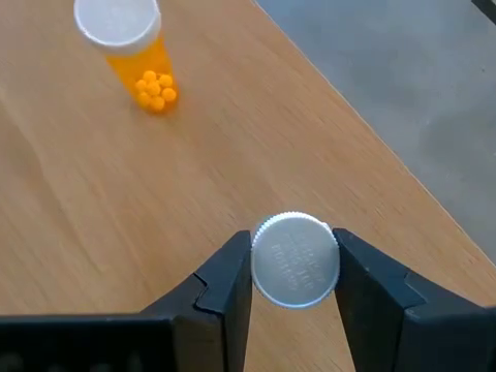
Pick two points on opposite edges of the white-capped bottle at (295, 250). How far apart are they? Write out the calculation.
Real span ≈ 2.7 cm
Opposite edges: (295, 212), (295, 308)
Span in pixels = 308 - 212 = 96 px
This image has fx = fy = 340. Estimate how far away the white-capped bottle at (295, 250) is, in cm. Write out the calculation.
Depth = focal length · real span / span in pixels = 340 · 2.7 / 96 = 9.6 cm
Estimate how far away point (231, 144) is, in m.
0.167
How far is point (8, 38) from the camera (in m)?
0.164
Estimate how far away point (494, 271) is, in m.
0.170
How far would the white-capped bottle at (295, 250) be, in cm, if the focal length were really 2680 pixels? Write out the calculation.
Depth = focal length · real span / span in pixels = 2680 · 2.7 / 96 = 75.4 cm
